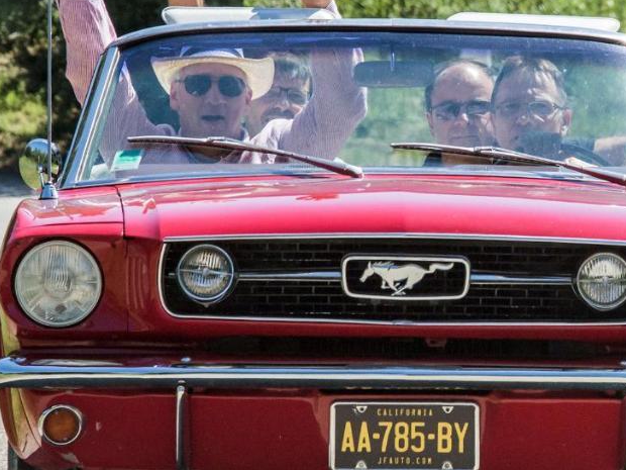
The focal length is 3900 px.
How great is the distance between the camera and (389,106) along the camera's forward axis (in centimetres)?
1173

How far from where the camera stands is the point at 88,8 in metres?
13.9

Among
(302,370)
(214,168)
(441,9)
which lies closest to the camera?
(302,370)

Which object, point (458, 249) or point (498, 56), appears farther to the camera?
point (498, 56)

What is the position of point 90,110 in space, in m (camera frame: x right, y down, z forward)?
(-0.65, -0.37, 11.49)

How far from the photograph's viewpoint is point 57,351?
9.66 m

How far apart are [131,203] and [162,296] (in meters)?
0.47

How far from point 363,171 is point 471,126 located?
733 mm

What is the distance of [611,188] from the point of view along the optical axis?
10.7m

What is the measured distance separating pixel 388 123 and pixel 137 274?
218 centimetres

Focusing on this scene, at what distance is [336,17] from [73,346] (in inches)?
114

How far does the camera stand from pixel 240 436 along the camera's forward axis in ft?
30.6

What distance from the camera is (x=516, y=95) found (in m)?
11.6

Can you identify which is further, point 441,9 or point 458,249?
point 441,9

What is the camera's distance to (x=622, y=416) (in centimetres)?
934

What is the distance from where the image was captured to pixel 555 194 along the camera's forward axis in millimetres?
10207

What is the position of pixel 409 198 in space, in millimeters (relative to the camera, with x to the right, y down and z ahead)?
(242, -91, 9802)

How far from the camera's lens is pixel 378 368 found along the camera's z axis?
9350 millimetres

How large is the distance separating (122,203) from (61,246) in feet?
1.32

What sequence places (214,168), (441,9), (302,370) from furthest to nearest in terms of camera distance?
1. (441,9)
2. (214,168)
3. (302,370)

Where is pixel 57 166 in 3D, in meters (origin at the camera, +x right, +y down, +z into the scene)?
(-0.77, -0.21, 11.77)

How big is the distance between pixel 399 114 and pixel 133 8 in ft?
142

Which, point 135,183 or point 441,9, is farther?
point 441,9
